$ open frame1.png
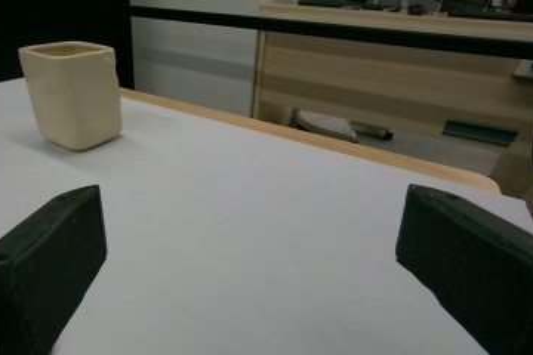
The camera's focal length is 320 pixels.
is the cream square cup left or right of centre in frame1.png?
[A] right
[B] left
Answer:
[B]
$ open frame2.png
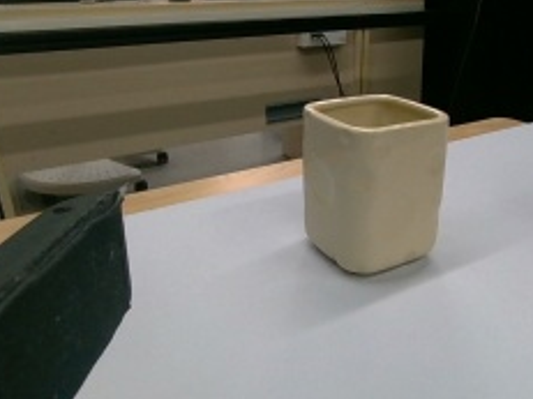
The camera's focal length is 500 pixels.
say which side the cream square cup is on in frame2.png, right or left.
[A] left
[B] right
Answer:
[B]
